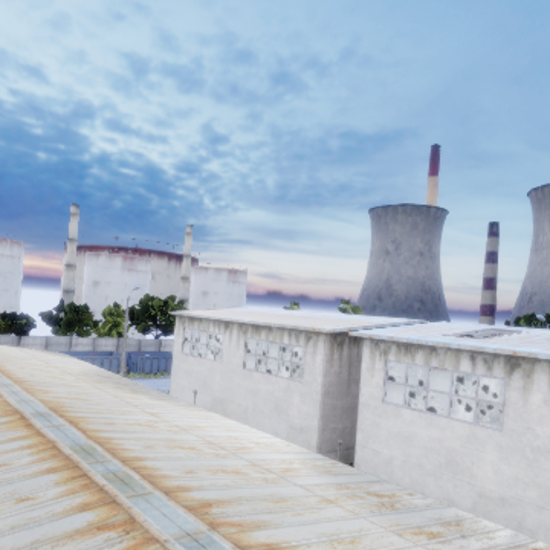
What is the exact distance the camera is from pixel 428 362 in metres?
21.9

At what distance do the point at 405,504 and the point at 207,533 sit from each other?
16.8ft

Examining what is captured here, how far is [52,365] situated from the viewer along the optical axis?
22.9 metres

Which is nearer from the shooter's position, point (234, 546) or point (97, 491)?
point (234, 546)

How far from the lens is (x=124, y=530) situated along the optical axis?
648 cm

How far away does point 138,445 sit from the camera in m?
10.7

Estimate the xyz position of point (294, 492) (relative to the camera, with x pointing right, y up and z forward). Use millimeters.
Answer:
(347, -4301, 9332)

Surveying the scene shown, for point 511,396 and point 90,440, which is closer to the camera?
point 90,440

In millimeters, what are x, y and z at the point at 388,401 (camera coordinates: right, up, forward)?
(5867, -6779, 25723)

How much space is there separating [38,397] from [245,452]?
679 centimetres

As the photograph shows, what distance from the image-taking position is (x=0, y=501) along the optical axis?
7.27 m

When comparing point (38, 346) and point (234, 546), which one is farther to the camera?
point (38, 346)

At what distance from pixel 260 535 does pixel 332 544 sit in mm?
1090

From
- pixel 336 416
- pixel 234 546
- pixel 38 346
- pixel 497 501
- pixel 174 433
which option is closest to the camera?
pixel 234 546

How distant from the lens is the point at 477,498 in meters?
19.6

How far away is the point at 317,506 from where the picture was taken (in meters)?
8.75

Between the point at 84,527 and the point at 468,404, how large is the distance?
28847 mm

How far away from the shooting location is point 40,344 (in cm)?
5467

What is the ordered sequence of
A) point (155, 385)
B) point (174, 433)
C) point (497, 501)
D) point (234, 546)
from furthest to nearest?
point (155, 385)
point (497, 501)
point (174, 433)
point (234, 546)

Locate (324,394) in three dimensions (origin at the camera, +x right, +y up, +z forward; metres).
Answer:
(2.62, -6.73, 26.61)

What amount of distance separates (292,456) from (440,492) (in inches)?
446

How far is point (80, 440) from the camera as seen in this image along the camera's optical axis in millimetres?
10211

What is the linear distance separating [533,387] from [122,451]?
1542cm
